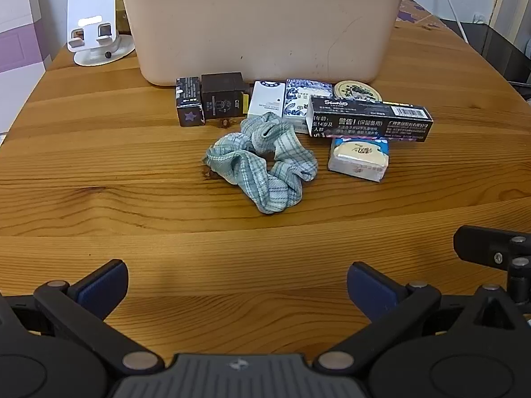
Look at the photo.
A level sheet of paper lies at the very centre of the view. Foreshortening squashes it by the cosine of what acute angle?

roughly 38 degrees

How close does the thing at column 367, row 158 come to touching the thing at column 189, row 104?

roughly 120 mm

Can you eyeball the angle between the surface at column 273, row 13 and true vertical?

roughly 7 degrees

